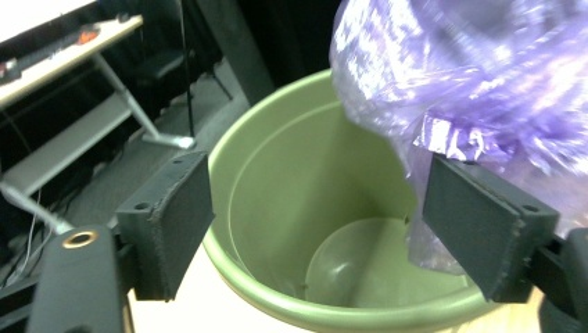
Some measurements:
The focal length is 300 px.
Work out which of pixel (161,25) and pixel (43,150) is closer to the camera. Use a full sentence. In the comparison between pixel (161,25) and pixel (43,150), the closer to the camera is pixel (43,150).
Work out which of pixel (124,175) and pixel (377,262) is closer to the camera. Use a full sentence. In the comparison between pixel (124,175) and pixel (377,262), the closer to the camera is pixel (377,262).
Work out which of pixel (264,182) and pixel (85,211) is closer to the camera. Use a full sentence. In the comparison between pixel (264,182) and pixel (85,211), the closer to the camera is pixel (264,182).
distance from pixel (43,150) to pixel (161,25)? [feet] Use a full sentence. The distance separating pixel (43,150) and pixel (161,25) is roughly 3.5 feet.
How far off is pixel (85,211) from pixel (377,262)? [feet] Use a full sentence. From pixel (377,262) to pixel (85,211) it is 6.0 feet.
